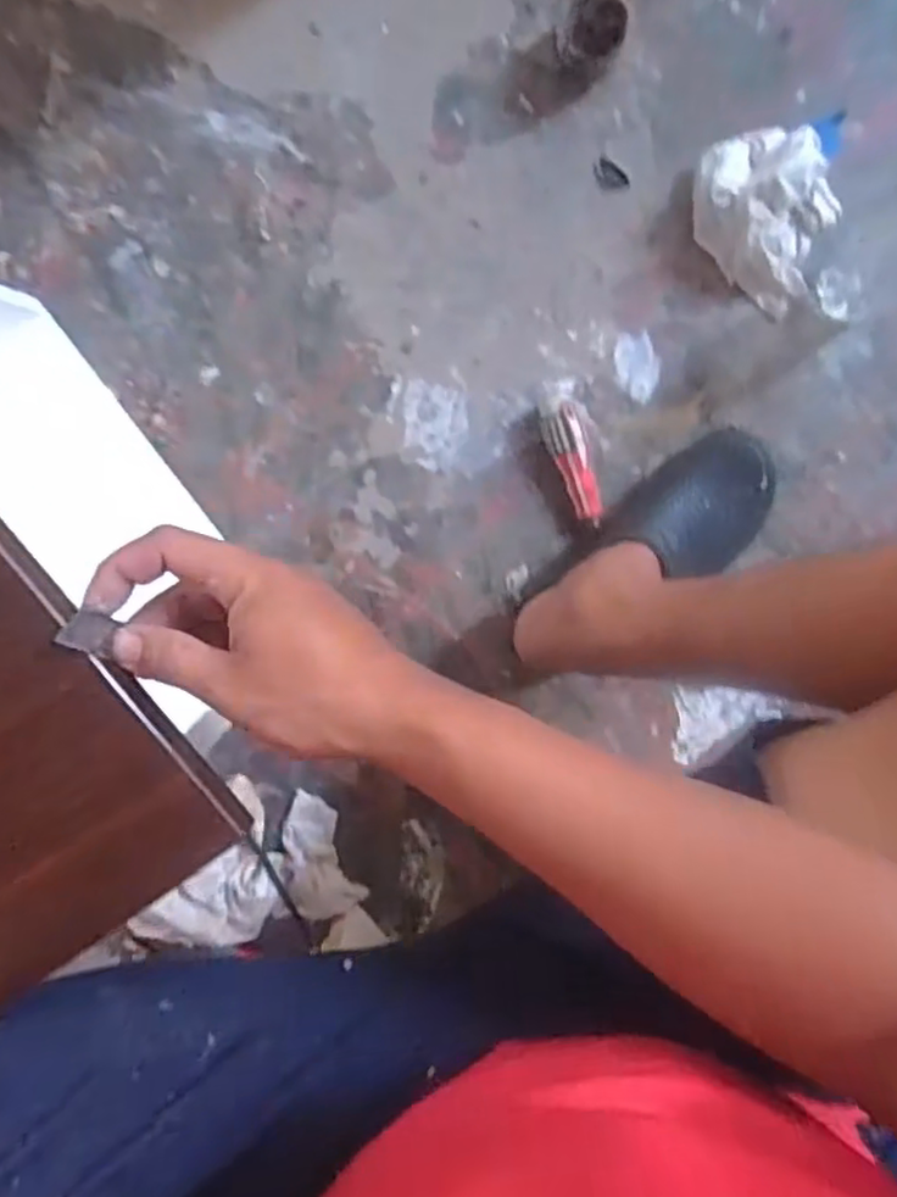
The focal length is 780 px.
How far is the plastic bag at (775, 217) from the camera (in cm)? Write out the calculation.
Opposite edges: (772, 126), (772, 319)
Physical span ≈ 16.3 cm
Span in the image = 319 - 126 = 193 px
Depth = focal length * physical span / span in the image = 780 * 16.3 / 193 = 65.9 cm
